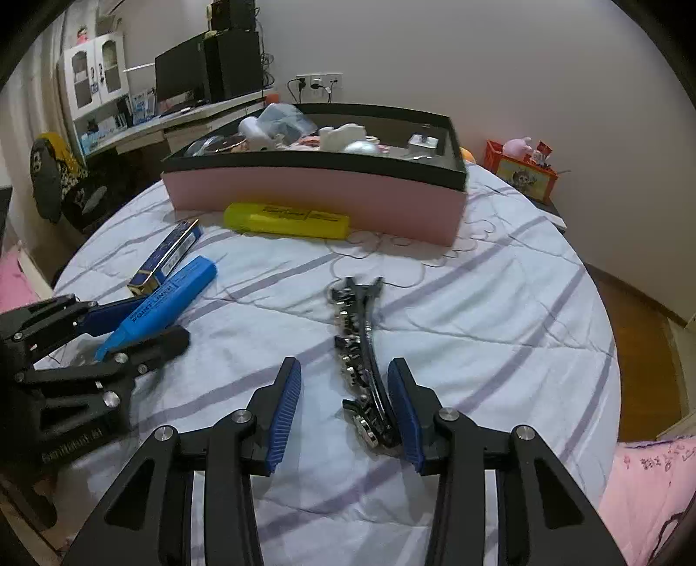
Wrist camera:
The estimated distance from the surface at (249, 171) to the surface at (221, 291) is 10 cm.
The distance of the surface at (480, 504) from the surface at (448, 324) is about 10 cm.
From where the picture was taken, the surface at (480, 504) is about 4 cm away.
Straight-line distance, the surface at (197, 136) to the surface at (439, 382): 119 cm.
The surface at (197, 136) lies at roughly 83 cm from the camera.
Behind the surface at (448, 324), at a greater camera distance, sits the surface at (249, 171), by 5 cm.
